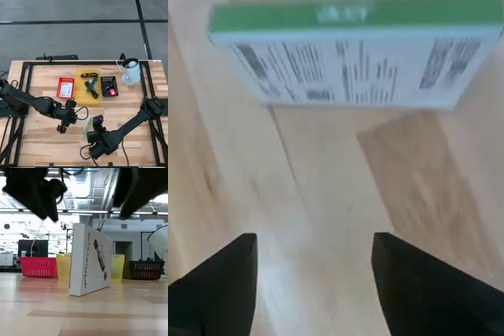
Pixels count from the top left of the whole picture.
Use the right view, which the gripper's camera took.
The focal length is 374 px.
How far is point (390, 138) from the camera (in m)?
0.219
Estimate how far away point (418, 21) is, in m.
0.140
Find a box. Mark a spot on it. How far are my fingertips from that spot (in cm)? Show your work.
Where the fingertips would meet: pixel (319, 250), depth ≈ 11.0 cm
Box: pixel (357, 50), depth ≈ 15.6 cm
Forward = object depth - fingertip depth = 15.6 - 11.0 = 4.6 cm
Right of the fingertips ≈ 2.0 cm
Down from the fingertips ≈ -7.6 cm
Straight-line distance = sqrt(forward^2 + right^2 + down^2) = sqrt(4.6^2 + 2.0^2 + (-7.6)^2) = 9.1 cm
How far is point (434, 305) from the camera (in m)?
0.072
